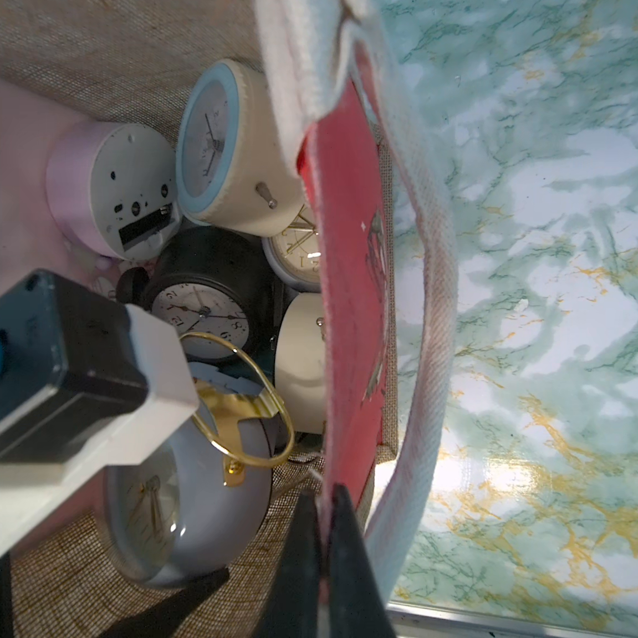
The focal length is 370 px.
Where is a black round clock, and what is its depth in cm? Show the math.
Pixel: (206, 290)
Endpoints: (159, 258), (271, 317)
Size in the image = √((271 - 159)² + (317 - 258)²) = 127 px
Physical size ≈ 8.5 cm
Distance from the camera = focal length · physical size / size in the image = 370 · 8.5 / 127 = 24.8 cm
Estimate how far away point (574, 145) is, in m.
0.267
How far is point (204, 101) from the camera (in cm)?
21.4
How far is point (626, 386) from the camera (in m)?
0.260
